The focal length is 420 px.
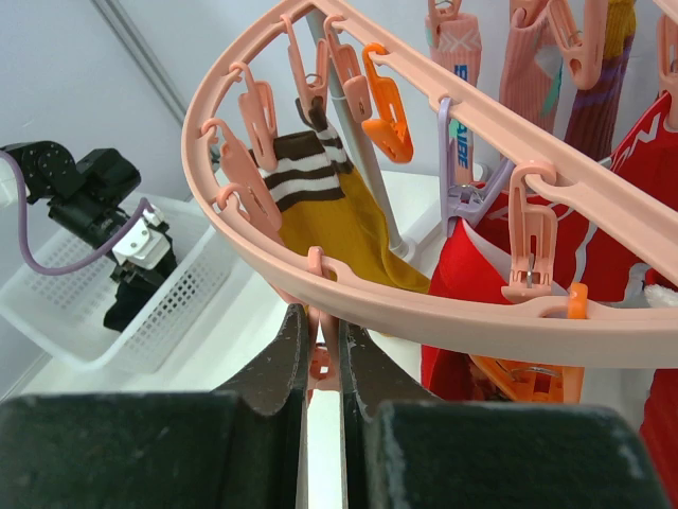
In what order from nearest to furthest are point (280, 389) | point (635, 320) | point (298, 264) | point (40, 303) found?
point (280, 389)
point (635, 320)
point (298, 264)
point (40, 303)

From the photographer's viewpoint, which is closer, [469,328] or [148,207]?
[469,328]

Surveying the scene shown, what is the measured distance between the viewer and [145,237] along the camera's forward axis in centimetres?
50.5

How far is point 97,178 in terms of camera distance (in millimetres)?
534

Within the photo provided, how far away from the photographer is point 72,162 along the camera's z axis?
0.505 m

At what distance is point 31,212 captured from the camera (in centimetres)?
69.8

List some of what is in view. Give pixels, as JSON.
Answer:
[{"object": "pink clip", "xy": [323, 366]}]

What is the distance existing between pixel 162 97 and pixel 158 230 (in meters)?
0.458

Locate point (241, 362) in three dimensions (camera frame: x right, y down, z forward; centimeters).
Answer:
(-12.8, 13.6, 54.4)

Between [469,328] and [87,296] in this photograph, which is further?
[87,296]

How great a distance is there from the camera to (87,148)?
75.5 centimetres

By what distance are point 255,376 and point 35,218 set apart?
0.805m

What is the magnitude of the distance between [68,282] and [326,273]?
0.749 m

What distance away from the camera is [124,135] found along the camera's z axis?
0.803 meters

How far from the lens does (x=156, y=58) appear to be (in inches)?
30.78

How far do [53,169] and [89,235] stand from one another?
0.088m

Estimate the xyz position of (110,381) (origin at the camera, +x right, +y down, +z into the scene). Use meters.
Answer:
(-0.332, 0.179, 0.599)

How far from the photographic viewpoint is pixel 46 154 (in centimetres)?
47.6
